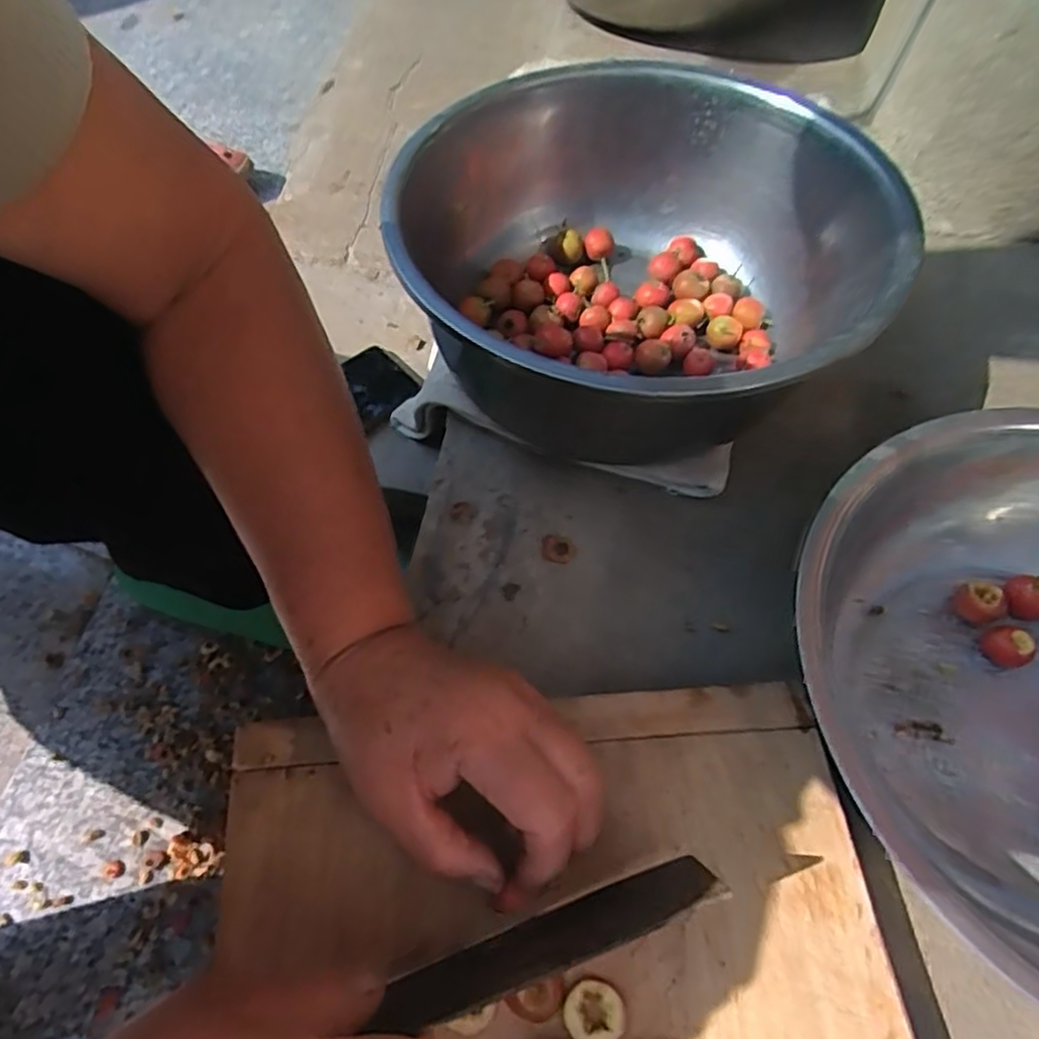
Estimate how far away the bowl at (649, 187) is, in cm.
41.9
